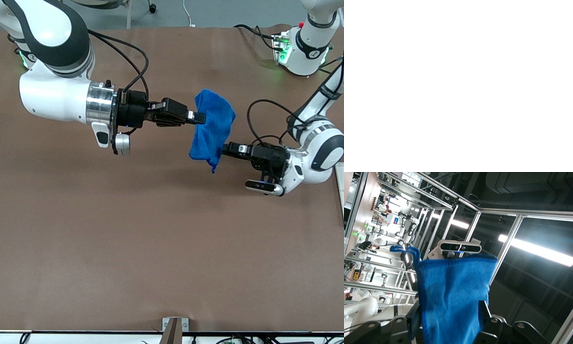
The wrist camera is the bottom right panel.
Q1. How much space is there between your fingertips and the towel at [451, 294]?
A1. 1.3 inches.

